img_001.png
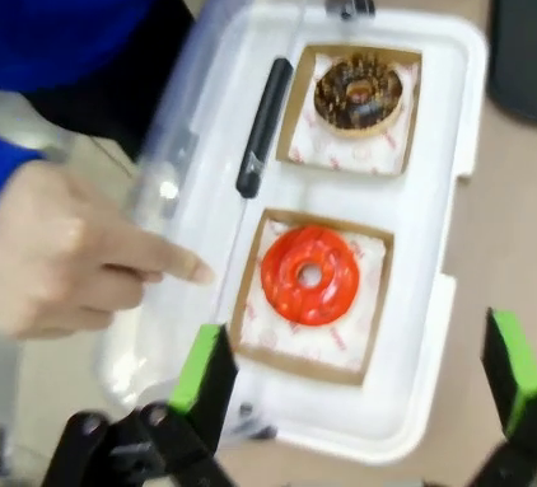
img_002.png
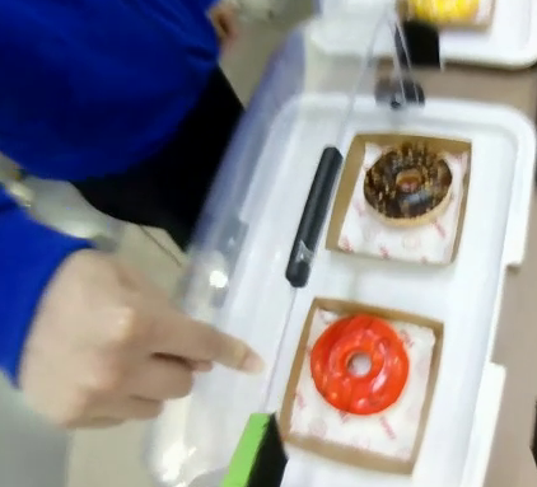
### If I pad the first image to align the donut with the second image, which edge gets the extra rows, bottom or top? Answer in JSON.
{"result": "top"}

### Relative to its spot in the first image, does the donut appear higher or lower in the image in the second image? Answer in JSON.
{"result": "lower"}

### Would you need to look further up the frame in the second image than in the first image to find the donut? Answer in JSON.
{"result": "no"}

